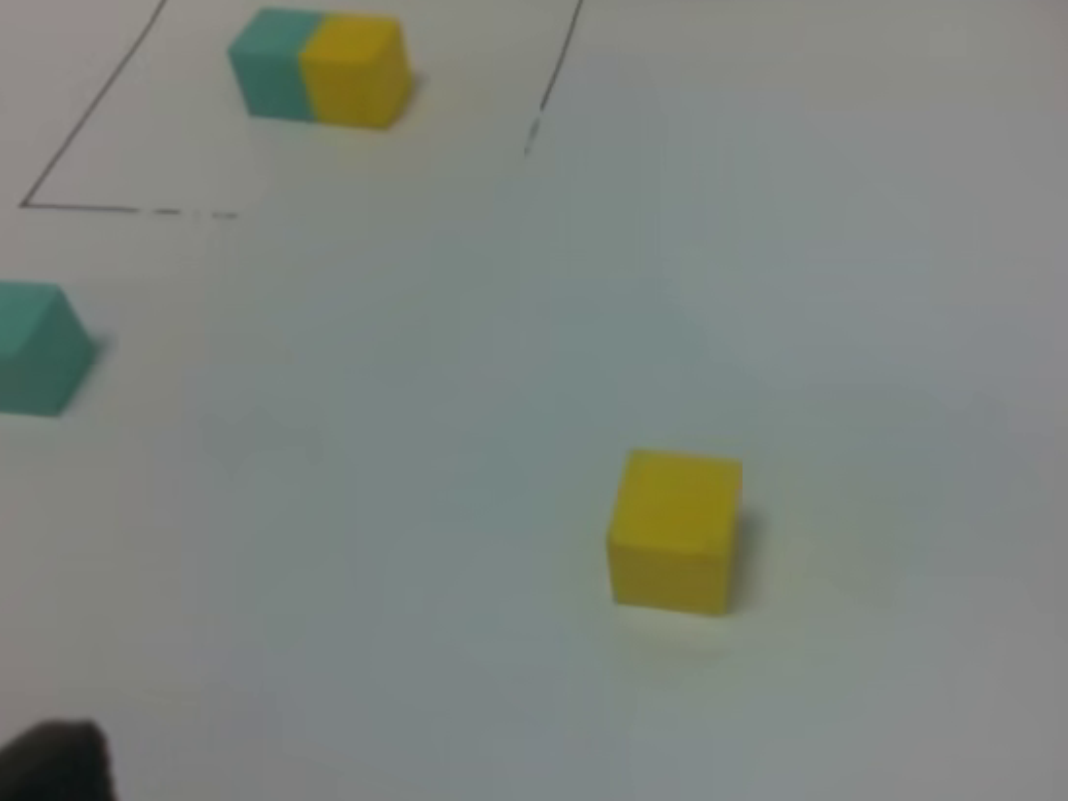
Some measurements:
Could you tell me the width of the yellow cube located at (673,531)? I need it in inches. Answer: Approx. 1.7 in.
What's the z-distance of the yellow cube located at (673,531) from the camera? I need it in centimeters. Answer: Approx. 38.6 cm.
